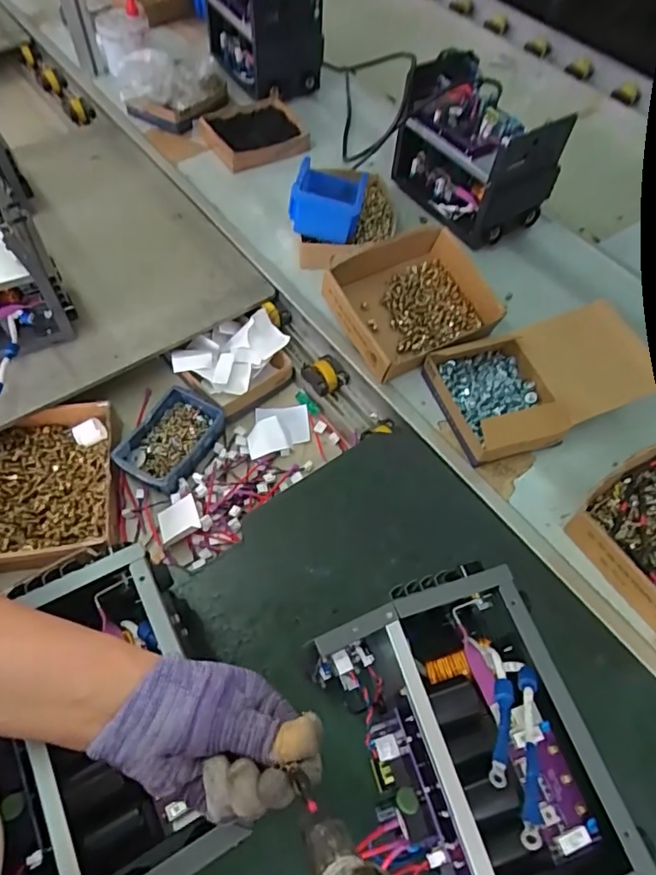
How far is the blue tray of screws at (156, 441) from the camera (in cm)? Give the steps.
Edge pixels: (209, 402), (135, 480)
Actual span: about 15.1 cm
Apparent span = sqrt((209 - 135)^2 + (480 - 402)^2) = 108 px
Focal length: about 540 px
Depth = focal length * actual span / apparent span = 540 * 15.1 / 108 = 75.5 cm
